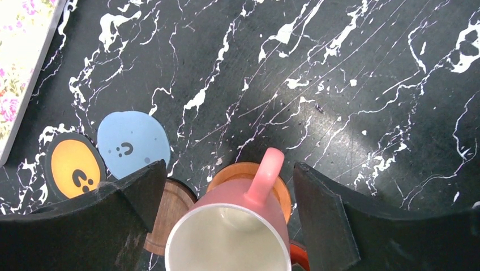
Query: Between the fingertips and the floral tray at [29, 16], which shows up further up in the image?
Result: the floral tray at [29, 16]
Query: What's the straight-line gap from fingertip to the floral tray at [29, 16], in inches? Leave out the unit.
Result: 12.0
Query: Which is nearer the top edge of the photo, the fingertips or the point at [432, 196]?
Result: the fingertips
